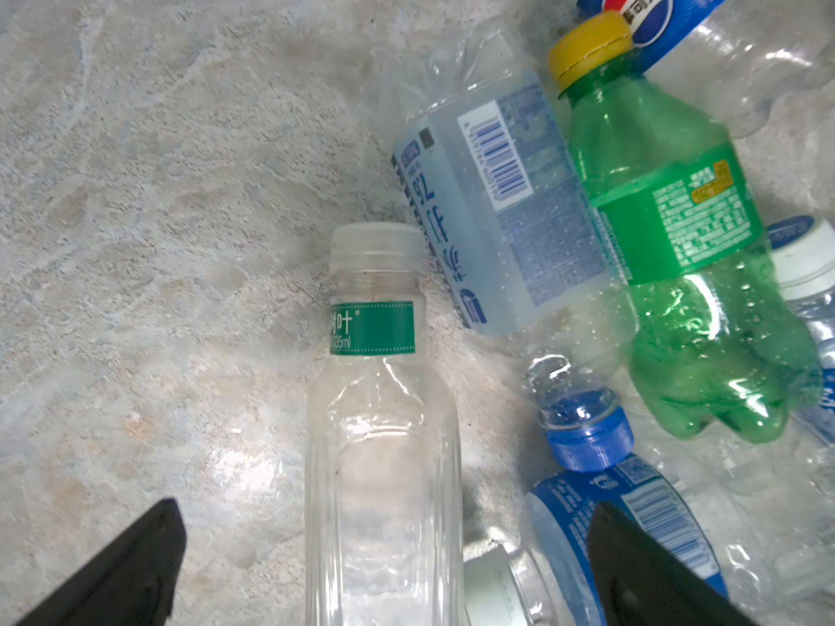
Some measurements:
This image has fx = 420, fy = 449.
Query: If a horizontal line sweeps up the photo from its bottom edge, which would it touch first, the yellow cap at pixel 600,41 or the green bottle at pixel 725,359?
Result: the green bottle
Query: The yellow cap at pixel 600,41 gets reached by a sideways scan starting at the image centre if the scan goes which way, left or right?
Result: right
